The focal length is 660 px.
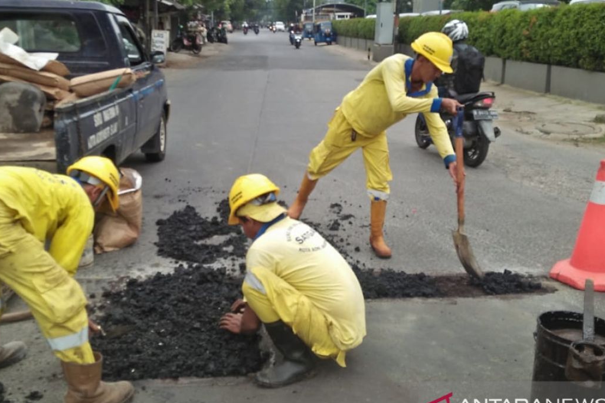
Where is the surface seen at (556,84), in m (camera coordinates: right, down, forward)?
(6.07, -2.79, 15.76)

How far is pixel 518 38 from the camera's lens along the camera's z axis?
17.3m

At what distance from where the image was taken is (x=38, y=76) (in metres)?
5.66

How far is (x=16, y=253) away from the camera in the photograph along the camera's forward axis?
2.80 metres

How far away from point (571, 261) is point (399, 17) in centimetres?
2980

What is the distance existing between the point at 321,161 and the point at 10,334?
8.93 feet

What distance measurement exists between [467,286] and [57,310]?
9.72ft

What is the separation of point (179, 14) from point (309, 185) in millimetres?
41318

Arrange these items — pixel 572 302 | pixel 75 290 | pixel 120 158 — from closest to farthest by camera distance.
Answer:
pixel 75 290 < pixel 572 302 < pixel 120 158

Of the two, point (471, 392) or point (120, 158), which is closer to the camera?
point (471, 392)

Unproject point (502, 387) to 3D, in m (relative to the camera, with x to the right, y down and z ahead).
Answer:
(1.03, 0.96, 3.41)

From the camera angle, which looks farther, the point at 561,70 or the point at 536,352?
the point at 561,70

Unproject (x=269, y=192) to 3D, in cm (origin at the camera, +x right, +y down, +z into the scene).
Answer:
(-17, -4, 338)

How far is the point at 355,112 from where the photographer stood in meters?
5.18

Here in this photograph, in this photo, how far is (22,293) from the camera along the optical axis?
112 inches

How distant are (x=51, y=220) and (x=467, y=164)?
6641 millimetres

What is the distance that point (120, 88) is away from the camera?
602 cm

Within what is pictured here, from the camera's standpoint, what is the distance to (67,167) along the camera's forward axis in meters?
4.31

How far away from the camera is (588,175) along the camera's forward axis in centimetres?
821

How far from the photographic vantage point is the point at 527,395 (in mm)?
3352

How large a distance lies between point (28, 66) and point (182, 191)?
7.06ft

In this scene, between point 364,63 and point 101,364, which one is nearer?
point 101,364

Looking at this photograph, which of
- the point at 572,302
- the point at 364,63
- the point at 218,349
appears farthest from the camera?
the point at 364,63
